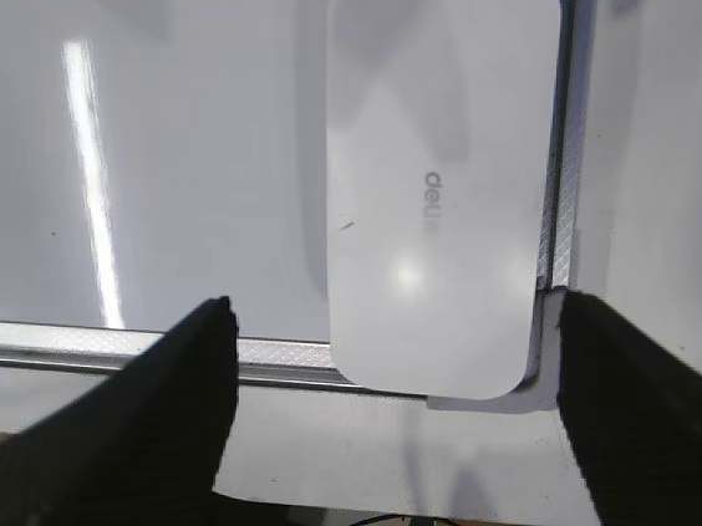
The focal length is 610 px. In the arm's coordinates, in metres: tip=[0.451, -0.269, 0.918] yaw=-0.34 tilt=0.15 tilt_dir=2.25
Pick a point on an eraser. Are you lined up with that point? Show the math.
Eraser: at (439, 172)
Where the gripper would land: (416, 225)
Error right in the image ≈ 0.006 m
Error up in the image ≈ 0.016 m
Image right, in the arm's axes = (cos(yaw), sin(yaw)) = (cos(-0.34), sin(-0.34)) = (0.943, -0.333)
Image up, in the arm's axes = (-sin(yaw), cos(yaw)) = (0.333, 0.943)
Move = error right * image right + error up * image up = 0.006 * (0.943, -0.333) + 0.016 * (0.333, 0.943) = (0.011, 0.013) m
Goal = tip + move = (0.451, -0.269) + (0.011, 0.013) = (0.462, -0.256) m
Distance to move = sqrt(0.011^2 + 0.013^2) = 0.017 m
Lined up (within 0.02 m)? 0.017 < 0.02, so yes
